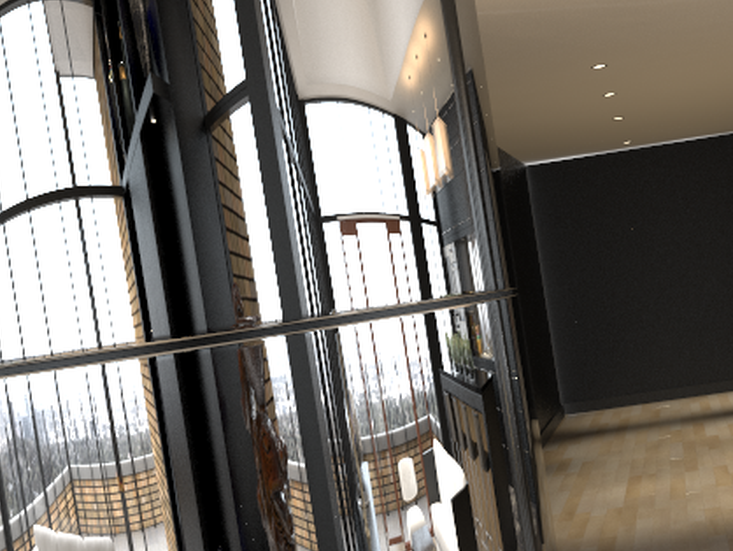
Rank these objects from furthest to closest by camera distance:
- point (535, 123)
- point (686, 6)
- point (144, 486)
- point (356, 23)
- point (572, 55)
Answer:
point (535, 123), point (572, 55), point (686, 6), point (356, 23), point (144, 486)

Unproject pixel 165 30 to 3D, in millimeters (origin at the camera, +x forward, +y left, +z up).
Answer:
(915, 114, 141)

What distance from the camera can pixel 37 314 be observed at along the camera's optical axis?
91 centimetres

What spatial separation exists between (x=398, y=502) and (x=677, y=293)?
15737 millimetres

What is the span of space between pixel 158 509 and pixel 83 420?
7cm

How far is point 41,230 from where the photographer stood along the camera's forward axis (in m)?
0.91

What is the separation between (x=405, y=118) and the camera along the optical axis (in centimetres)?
102

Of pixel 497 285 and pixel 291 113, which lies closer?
pixel 291 113

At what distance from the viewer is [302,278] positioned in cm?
94

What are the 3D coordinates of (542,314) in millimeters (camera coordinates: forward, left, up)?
(15922, -1822, -408)

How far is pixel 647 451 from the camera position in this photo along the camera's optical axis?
1219cm

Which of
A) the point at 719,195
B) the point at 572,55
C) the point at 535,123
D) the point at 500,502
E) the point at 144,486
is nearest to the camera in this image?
the point at 144,486

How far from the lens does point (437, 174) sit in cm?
105

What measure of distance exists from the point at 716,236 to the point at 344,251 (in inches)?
621

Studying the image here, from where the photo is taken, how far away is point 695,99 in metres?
12.2

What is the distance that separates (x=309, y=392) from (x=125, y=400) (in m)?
0.11

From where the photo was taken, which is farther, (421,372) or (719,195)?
(719,195)

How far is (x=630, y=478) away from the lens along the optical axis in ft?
35.6

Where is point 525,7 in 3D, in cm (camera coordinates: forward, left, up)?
(711, -73, 123)

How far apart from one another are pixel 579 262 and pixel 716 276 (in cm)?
148

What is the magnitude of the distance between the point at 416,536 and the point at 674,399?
15.8m

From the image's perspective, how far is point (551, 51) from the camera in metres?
8.59

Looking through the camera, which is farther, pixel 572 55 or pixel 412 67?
pixel 572 55
